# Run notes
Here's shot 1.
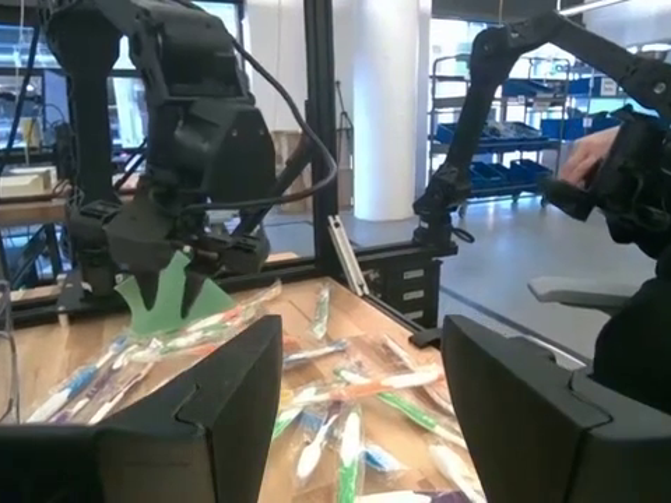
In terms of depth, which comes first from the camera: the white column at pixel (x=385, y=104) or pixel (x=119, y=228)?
pixel (x=119, y=228)
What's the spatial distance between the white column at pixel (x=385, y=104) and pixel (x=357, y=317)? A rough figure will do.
404 cm
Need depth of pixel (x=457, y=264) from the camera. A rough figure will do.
354 cm
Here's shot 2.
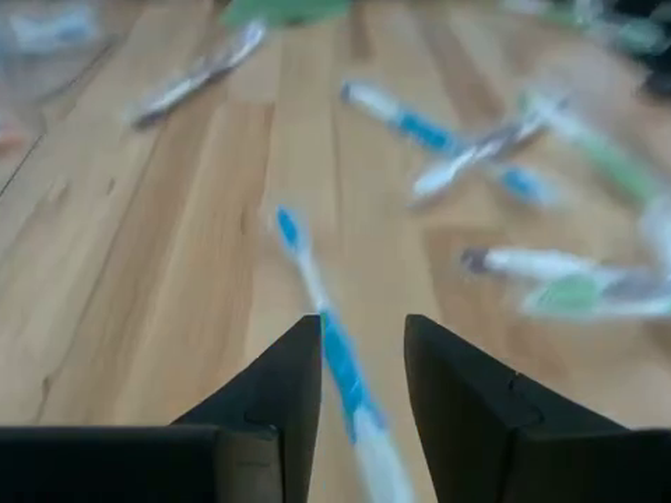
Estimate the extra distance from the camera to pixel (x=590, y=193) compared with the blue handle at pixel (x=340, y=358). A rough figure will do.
9 cm
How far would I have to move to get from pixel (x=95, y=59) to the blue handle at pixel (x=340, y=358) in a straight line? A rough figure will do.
38 cm
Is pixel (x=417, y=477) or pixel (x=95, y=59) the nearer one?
pixel (x=417, y=477)
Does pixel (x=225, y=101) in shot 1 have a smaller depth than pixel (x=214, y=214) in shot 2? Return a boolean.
false
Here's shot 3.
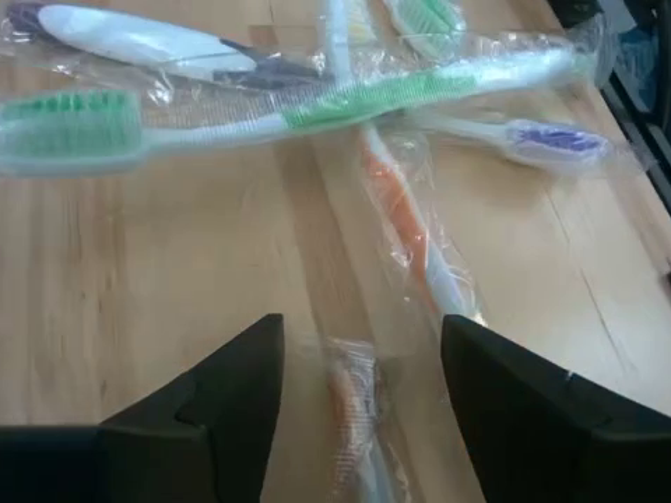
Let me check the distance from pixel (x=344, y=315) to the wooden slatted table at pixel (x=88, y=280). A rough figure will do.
6 cm
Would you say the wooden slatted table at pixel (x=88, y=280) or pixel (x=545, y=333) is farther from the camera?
pixel (x=545, y=333)
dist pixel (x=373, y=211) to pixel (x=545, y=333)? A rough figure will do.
6 cm
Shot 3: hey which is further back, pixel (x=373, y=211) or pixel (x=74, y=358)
pixel (x=373, y=211)
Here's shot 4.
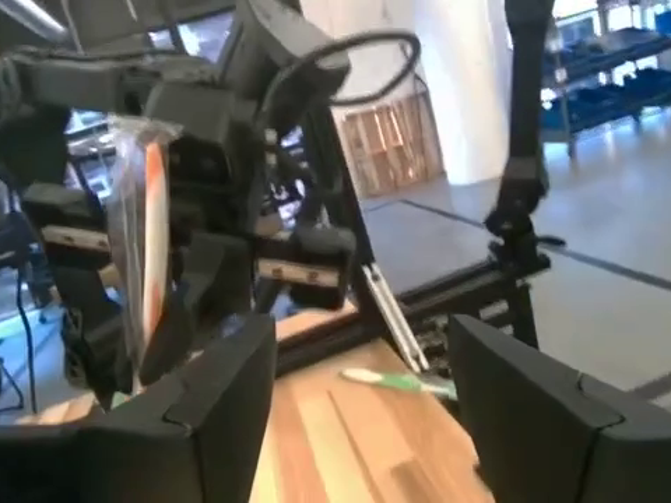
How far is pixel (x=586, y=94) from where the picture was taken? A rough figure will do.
432 cm
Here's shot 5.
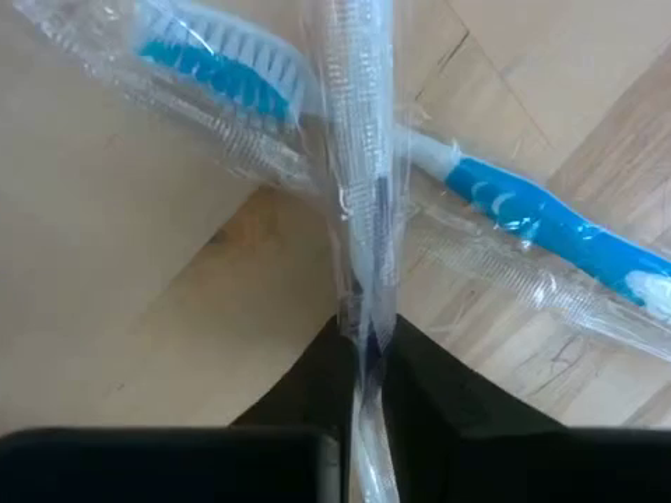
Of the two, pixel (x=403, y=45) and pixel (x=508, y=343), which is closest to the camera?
pixel (x=403, y=45)
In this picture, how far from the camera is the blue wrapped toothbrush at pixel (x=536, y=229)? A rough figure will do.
10 cm
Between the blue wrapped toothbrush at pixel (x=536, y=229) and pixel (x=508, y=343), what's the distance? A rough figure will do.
3 cm
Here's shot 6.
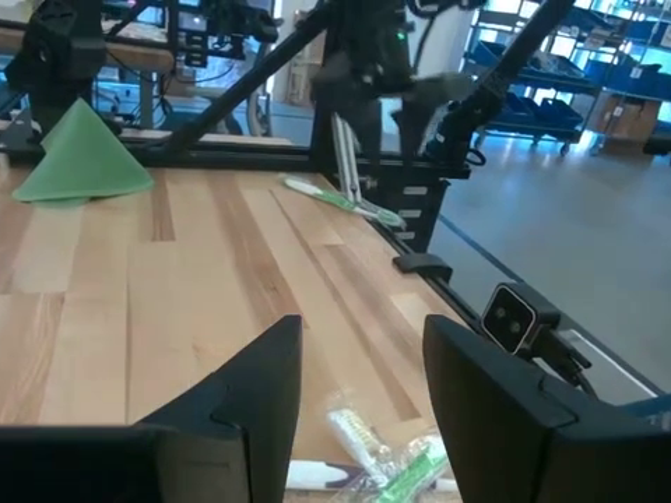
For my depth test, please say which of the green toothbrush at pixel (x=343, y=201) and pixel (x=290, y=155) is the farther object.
pixel (x=290, y=155)
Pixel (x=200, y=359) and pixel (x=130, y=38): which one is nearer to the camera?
pixel (x=200, y=359)
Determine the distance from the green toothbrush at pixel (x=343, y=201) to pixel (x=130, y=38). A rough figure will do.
166 cm
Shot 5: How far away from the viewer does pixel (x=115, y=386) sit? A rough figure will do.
10 cm
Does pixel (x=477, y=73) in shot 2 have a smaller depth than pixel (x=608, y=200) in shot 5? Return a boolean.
false
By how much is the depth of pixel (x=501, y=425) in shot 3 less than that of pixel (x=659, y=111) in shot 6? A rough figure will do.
456 cm
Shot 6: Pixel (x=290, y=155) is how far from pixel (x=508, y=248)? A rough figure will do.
230 cm
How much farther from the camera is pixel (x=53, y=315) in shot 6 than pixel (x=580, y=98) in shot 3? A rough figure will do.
14 cm
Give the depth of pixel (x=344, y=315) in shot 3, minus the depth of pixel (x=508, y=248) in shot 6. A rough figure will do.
-259 cm
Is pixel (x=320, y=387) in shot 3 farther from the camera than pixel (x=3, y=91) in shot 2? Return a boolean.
false
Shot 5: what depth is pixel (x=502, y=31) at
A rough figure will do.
9 cm
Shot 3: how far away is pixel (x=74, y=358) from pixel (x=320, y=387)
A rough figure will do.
6 cm
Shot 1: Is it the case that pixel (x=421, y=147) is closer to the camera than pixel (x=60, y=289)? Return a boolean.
false
